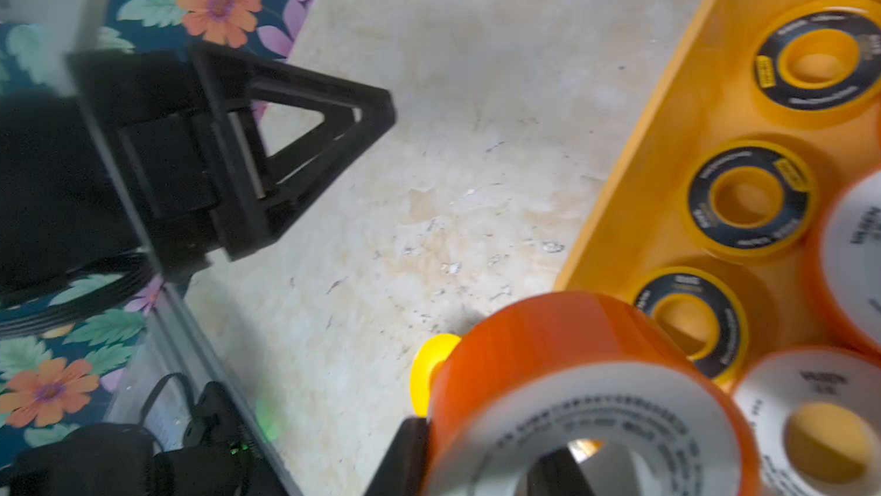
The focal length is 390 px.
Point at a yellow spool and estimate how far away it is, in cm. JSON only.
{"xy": [832, 50], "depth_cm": 18.6}
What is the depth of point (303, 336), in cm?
36.7
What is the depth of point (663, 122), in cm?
18.5
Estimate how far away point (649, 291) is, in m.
0.207
